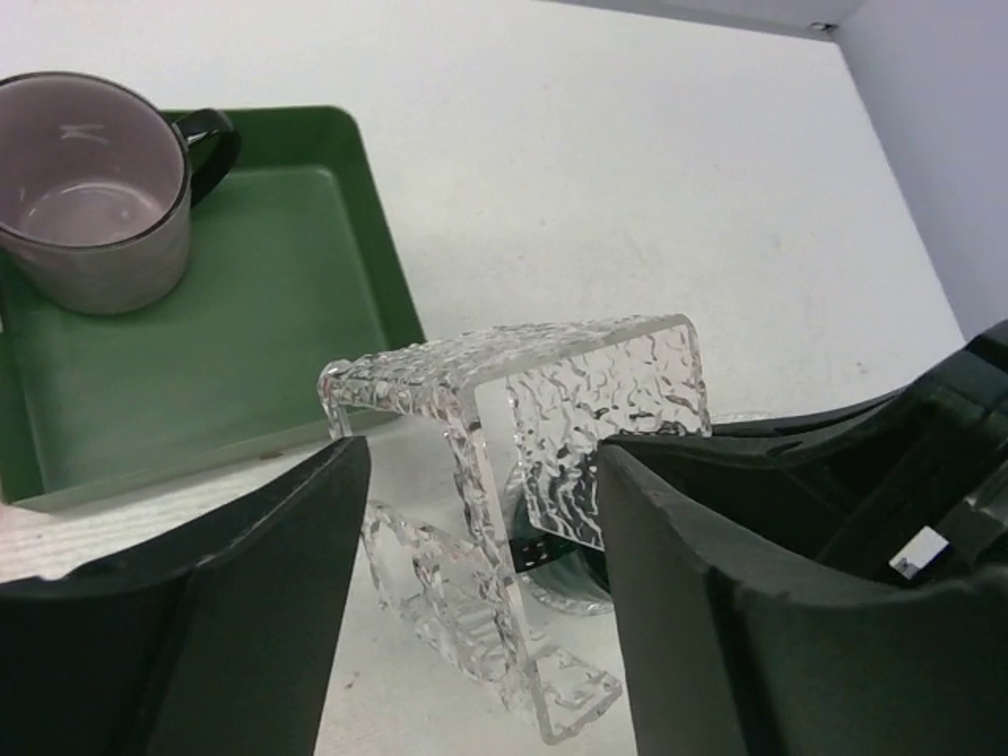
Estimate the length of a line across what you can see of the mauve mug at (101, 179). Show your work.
True size ≈ 11.2 cm
Edges: (66, 308), (127, 89)
Size in the image = √((127 − 66)² + (308 − 89)²) = 227 px
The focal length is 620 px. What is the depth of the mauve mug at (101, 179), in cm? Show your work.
Depth = focal length × true size ÷ size in the image = 620 × 11.2 ÷ 227 = 30.6 cm
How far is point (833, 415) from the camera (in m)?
0.17
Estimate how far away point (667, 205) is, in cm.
53.2
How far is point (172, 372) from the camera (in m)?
0.34
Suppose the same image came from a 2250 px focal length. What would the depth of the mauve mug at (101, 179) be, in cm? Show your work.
Depth = focal length × true size ÷ size in the image = 2250 × 11.2 ÷ 227 = 111.0 cm
